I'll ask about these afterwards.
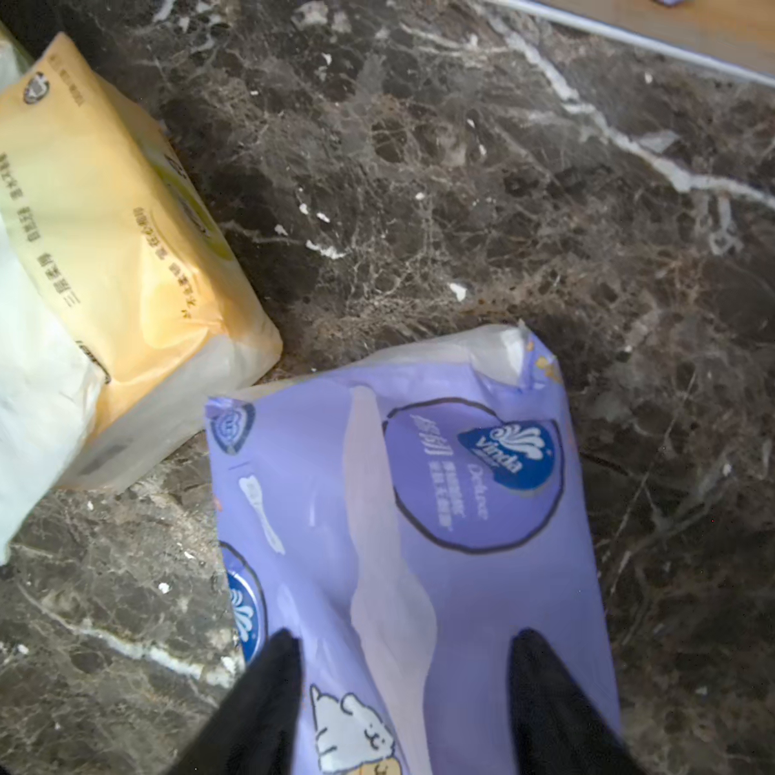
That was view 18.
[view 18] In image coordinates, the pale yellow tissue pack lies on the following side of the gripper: left.
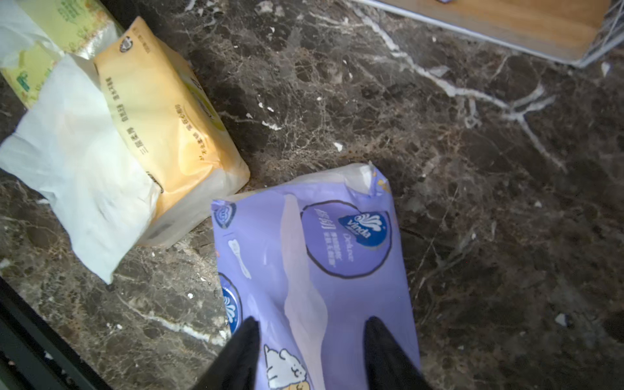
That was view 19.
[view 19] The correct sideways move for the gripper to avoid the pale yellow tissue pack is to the right.
